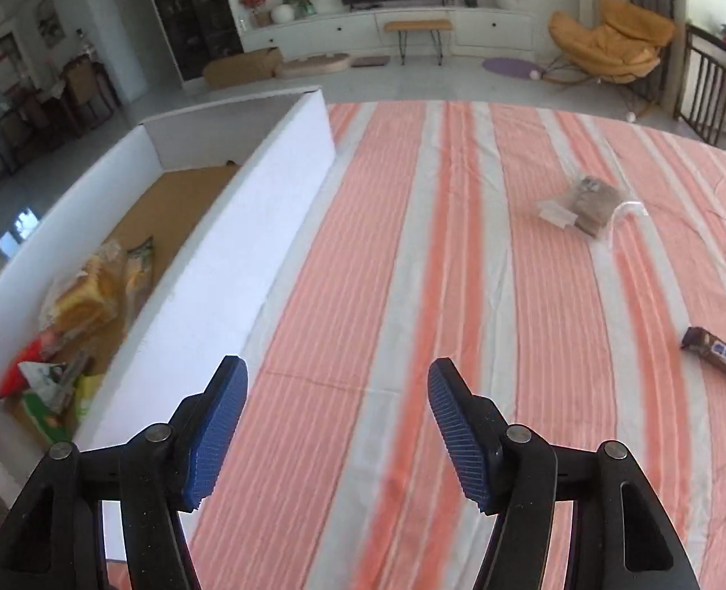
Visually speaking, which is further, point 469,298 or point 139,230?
point 139,230

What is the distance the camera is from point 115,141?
7.457ft

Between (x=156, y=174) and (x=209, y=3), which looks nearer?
(x=156, y=174)

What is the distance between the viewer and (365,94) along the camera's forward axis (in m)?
1.854

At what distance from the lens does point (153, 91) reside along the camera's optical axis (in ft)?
10.096

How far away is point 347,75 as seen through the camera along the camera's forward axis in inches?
84.00

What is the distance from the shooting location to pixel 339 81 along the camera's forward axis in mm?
2066

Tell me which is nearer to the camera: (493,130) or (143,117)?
(493,130)

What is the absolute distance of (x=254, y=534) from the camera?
0.181 metres

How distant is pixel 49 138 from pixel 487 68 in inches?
183.89

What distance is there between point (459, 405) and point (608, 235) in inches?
12.56

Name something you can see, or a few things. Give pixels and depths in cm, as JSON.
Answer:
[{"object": "striped tablecloth", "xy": [396, 294], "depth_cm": 28.9}]

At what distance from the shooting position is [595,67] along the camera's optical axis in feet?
4.105

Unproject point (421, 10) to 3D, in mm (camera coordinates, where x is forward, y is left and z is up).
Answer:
(1948, -481, 2054)

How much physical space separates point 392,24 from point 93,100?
3326mm

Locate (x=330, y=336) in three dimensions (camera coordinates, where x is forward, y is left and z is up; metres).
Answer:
(0.271, 0.025, -0.032)

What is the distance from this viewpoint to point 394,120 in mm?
484

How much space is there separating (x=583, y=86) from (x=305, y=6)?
87.14 inches
